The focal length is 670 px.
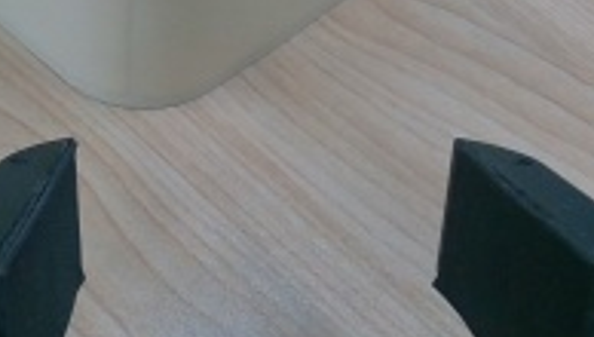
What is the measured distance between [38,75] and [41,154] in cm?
7.2

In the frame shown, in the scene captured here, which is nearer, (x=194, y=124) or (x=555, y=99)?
(x=194, y=124)

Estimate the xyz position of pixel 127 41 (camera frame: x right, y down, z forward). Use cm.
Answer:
(-3.3, -2.4, 12.4)

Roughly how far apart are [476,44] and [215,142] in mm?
82

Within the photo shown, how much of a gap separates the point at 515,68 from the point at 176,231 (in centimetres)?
10.5

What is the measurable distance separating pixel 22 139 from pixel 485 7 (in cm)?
13.5

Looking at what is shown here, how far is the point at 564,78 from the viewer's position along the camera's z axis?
0.191 meters

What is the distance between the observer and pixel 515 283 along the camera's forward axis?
3.40 inches

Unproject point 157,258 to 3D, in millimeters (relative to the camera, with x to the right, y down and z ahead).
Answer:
(-29, 19, 136)

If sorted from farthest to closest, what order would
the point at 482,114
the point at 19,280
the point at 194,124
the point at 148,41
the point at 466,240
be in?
the point at 482,114, the point at 194,124, the point at 148,41, the point at 466,240, the point at 19,280

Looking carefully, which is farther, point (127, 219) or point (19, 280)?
point (127, 219)

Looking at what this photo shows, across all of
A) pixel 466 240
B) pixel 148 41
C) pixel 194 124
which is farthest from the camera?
pixel 194 124

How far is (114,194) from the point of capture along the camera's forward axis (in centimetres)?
14.2

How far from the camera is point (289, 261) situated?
0.468ft

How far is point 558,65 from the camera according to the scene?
0.193 m

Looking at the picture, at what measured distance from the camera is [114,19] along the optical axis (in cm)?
11.7

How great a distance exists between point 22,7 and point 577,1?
16.1 cm

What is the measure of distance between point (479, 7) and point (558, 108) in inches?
1.49

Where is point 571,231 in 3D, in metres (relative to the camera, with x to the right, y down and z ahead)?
(0.030, 0.007, 0.078)

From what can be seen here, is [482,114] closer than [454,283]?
No

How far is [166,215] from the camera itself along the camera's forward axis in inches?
5.58

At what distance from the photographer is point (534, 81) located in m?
0.187

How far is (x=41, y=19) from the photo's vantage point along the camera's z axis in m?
0.131
